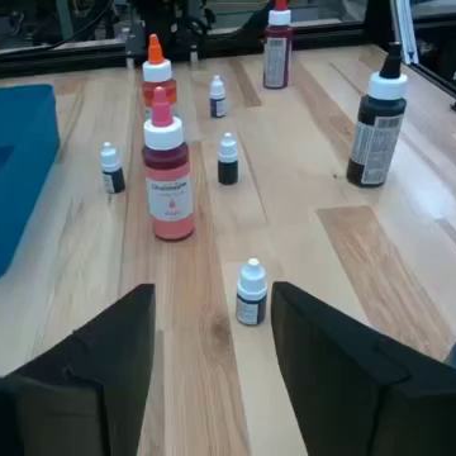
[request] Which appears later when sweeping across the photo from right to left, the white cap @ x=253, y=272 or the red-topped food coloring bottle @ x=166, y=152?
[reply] the red-topped food coloring bottle
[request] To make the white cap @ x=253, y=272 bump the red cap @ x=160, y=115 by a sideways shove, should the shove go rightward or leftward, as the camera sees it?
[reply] leftward
